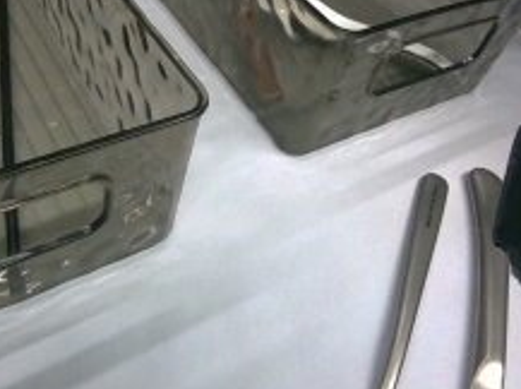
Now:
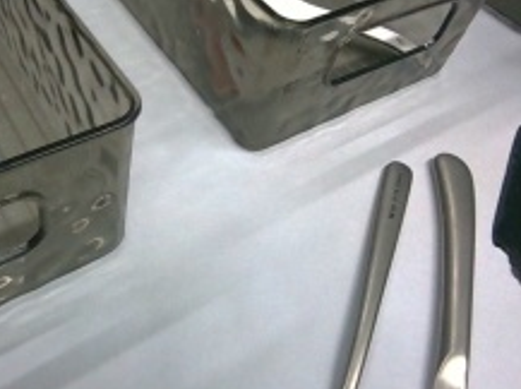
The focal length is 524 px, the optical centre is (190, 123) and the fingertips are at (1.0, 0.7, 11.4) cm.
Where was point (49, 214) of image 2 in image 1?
[114, 199]
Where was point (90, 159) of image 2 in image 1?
[157, 148]
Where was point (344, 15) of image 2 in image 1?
[391, 28]
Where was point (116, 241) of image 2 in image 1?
[165, 232]
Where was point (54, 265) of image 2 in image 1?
[109, 250]
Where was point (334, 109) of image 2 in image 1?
[373, 119]
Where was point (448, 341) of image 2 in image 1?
[484, 347]
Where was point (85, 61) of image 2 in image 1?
[150, 57]
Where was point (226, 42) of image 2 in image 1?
[276, 48]
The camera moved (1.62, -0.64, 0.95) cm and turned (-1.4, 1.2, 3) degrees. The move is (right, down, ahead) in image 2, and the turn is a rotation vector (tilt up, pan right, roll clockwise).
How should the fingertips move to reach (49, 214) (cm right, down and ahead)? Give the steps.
In image 1: (114, 199)
Lens distortion: small
Corrected for the turn = (114, 199) rotated by (1.4, -1.2, -3) degrees = (107, 190)
Parallax in x = 107 - 49 = 58 px
Pixels from centre = 107 - 190 = -83 px
Depth = (focal length * move right - pixels from centre * move ahead) / parallax = (524 * 1.62 - (-83) * 0.95) / 58 = (848.88 - (-78.85)) / 58 = 927.73 / 58 = 16.0 cm
Right of the camera = (x - centre x) * depth / focal length = (49 - 190) * 16.0 / 524 = -4.3 cm
Down from the camera = (y - centre y) * depth / focal length = (214 - 123) * 16.0 / 524 = 2.8 cm
From the fingertips = (right, down, depth) - fingertips = (-4.3, 2.8, 16.0) - (1.0, 0.7, 11.4) = (-5.3, 2.1, 4.6) cm
Between the fingers? no
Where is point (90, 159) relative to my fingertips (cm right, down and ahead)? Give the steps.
In image 1: (157, 148)
Lens distortion: small
Corrected for the turn = (157, 148) rotated by (1.4, -1.2, -3) degrees = (147, 137)
Parallax in x = 147 - 90 = 57 px
Pixels from centre = 147 - 190 = -43 px
Depth = (focal length * move right - pixels from centre * move ahead) / parallax = (524 * 1.62 - (-43) * 0.95) / 57 = (848.88 - (-40.85)) / 57 = 889.73 / 57 = 15.6 cm
Right of the camera = (x - centre x) * depth / focal length = (90 - 190) * 15.6 / 524 = -3.0 cm
Down from the camera = (y - centre y) * depth / focal length = (159 - 123) * 15.6 / 524 = 1.1 cm
From the fingertips = (right, down, depth) - fingertips = (-3.0, 1.1, 15.6) - (1.0, 0.7, 11.4) = (-4.0, 0.4, 4.2) cm
Between the fingers? no
